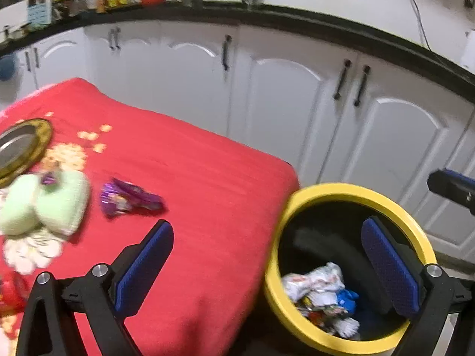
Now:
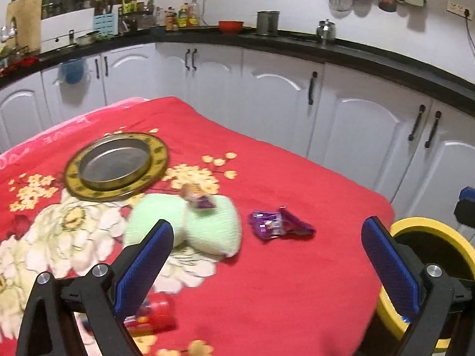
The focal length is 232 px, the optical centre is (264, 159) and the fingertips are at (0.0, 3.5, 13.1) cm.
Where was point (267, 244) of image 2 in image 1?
[113, 221]
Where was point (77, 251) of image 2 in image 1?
out of view
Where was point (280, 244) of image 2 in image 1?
[126, 220]
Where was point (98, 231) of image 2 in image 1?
out of view
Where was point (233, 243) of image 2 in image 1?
[72, 220]
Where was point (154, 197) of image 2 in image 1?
[21, 179]
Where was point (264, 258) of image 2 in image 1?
[107, 236]
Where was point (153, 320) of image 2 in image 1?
[6, 297]
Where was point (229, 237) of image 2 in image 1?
[69, 214]
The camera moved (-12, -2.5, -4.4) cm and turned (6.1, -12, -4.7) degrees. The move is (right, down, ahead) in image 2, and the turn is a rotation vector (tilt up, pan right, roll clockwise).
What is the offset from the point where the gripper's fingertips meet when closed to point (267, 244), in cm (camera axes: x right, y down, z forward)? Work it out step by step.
In image 1: (113, 221)
Lens distortion: too large to triangulate
Estimated depth: about 25.6 cm
Right of the camera: about 0.4 cm
Down from the camera: about 9.8 cm
Offset = (right, down, depth) - fingertips = (0.4, 9.8, 25.6) - (0.0, 3.5, 13.1) = (0.4, 6.3, 12.5) cm
Is that point where the fingertips would close? no
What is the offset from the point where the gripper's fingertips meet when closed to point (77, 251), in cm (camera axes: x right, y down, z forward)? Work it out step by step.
In image 1: out of view, so can't triangulate
Estimated depth: about 18.5 cm
Right of the camera: about -21.4 cm
Down from the camera: about 10.5 cm
Offset = (right, down, depth) - fingertips = (-21.4, 10.5, 18.5) - (0.0, 3.5, 13.1) = (-21.4, 7.0, 5.4) cm
Is that point where the fingertips would close? no
